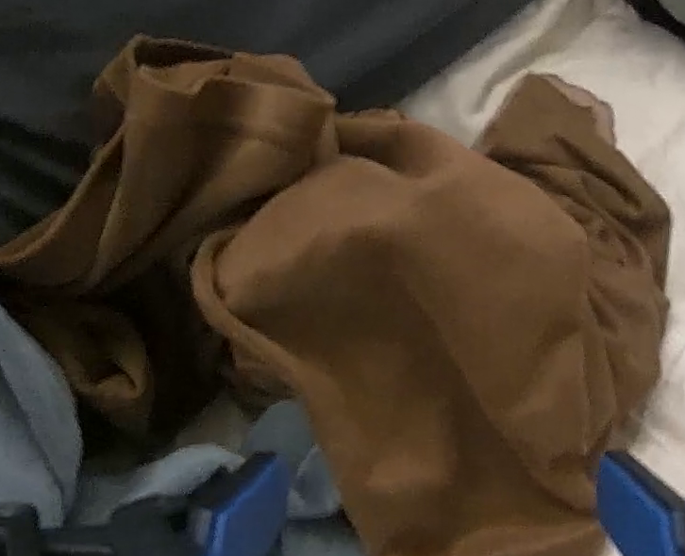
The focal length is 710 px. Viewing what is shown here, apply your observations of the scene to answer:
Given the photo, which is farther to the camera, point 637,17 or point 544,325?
point 637,17

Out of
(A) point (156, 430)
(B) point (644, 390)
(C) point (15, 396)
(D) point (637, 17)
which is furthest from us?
(D) point (637, 17)

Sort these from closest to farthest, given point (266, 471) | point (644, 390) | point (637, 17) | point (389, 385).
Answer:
point (266, 471)
point (389, 385)
point (644, 390)
point (637, 17)

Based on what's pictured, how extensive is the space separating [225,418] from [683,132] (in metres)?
0.285

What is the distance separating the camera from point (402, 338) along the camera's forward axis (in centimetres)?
22.7

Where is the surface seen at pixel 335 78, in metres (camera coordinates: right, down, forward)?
(-0.005, -0.104, 0.360)

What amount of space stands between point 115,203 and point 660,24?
1.205 ft

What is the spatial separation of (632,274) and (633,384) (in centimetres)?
6.0

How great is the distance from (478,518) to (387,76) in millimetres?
243

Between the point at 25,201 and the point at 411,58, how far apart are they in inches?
8.49

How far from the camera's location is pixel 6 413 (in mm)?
203

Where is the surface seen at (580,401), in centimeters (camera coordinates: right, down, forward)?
(8.0, 4.2, 22.6)

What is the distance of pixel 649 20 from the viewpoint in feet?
1.372

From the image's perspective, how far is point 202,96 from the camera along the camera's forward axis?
222 millimetres

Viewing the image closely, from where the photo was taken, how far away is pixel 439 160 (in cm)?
23.2

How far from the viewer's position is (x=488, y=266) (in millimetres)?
219

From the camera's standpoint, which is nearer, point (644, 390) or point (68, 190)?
point (644, 390)

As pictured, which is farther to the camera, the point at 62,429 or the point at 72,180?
the point at 72,180

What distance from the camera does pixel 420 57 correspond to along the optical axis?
1.239ft

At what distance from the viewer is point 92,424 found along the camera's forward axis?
0.312m

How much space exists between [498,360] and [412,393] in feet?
0.101

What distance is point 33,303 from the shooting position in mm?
273

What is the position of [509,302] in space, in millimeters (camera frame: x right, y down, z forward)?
(53, 8, 220)
